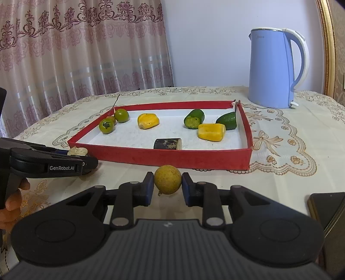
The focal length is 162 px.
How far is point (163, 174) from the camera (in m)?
0.136
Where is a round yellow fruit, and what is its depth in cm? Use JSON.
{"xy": [168, 180], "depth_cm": 13.3}
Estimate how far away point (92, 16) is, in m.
0.845
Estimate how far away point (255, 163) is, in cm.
20.1
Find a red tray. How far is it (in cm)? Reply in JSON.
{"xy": [172, 158], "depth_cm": 21.1}
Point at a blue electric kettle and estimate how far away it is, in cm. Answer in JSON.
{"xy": [273, 69], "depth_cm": 33.6}
